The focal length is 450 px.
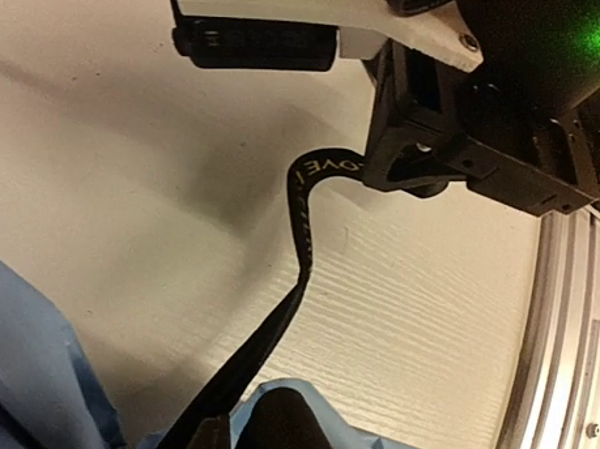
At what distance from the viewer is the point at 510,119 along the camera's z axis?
11.9cm

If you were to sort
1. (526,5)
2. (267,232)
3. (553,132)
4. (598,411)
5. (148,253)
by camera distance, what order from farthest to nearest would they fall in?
(598,411) > (267,232) > (148,253) > (553,132) > (526,5)

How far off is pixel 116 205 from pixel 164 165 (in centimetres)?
3.2

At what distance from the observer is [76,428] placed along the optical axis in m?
0.12

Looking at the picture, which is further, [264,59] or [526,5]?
[264,59]

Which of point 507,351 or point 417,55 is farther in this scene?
point 507,351

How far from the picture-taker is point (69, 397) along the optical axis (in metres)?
0.13

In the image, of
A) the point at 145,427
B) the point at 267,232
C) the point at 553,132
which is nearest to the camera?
the point at 553,132

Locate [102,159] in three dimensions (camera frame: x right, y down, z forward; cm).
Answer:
(-9.8, -3.2, 20.5)

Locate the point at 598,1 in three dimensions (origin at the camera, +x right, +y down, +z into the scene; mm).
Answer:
(77, -54, 86)

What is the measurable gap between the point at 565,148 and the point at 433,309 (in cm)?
14.5

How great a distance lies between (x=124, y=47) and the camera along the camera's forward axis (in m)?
0.23

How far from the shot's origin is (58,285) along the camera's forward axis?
0.592ft

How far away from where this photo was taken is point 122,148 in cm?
21.0

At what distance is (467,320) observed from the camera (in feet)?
0.85

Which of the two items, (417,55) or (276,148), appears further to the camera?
(276,148)

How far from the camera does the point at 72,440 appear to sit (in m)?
0.12

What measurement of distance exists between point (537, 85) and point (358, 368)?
6.42 inches

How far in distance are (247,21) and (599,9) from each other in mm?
97

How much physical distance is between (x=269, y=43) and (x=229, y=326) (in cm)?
13.3

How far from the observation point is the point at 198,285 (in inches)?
8.09

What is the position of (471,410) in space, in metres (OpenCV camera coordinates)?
(0.105, 0.113, 0.242)

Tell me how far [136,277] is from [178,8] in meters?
0.13
